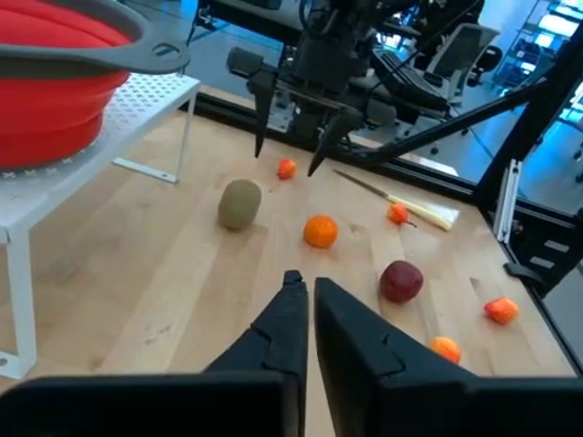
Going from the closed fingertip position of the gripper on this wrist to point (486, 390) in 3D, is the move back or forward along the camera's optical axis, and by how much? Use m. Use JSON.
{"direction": "back", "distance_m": 0.074}

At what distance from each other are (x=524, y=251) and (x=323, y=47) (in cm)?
64.9

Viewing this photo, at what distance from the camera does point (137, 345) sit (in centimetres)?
30.6

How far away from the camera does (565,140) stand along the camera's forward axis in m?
4.871

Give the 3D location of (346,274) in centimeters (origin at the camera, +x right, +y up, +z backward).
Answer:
(6.4, -6.6, -46.7)

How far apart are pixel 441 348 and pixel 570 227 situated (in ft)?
1.848

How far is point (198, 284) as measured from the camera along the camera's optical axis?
381mm

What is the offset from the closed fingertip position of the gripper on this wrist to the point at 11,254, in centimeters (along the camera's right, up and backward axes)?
(-15.2, 0.1, -8.8)

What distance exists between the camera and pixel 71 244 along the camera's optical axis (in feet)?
1.215

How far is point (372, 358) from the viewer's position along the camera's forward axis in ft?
0.210

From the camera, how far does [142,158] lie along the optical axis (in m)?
0.538

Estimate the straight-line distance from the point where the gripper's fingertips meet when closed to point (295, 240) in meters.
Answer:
0.382

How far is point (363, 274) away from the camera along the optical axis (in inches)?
18.79

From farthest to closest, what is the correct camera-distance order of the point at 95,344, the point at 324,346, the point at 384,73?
the point at 384,73, the point at 95,344, the point at 324,346

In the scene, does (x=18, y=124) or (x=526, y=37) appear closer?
(x=18, y=124)

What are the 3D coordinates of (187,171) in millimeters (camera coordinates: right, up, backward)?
(-146, 66, -547)

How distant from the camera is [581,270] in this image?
2749 mm

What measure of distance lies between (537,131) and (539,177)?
12.775 ft

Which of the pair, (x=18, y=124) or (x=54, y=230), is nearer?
(x=18, y=124)

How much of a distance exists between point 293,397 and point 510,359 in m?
0.474

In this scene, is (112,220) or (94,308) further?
(112,220)

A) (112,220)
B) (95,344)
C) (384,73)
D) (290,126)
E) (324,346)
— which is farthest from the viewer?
(384,73)

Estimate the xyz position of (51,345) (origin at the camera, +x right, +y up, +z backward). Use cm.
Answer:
(-18.0, -9.5, -28.2)

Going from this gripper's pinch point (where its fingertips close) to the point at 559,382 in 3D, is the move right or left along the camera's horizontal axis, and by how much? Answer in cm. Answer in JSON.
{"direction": "right", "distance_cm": 2.0}

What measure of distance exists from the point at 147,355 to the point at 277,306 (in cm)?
25.8

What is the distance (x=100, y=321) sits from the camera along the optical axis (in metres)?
0.312

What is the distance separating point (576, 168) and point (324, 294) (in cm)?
569.4
